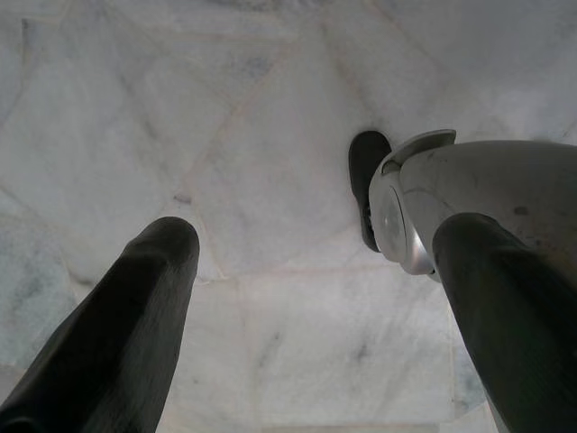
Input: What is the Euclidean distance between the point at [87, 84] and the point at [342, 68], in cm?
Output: About 40.2 cm, straight-line.
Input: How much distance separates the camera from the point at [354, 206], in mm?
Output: Roughly 582 mm.
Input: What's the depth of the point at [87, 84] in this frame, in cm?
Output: The point at [87, 84] sits about 57.7 cm away.
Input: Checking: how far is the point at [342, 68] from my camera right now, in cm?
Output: Close to 54.0 cm.
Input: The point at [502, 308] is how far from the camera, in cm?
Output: Roughly 7.1 cm.
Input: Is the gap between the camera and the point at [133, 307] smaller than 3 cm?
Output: No
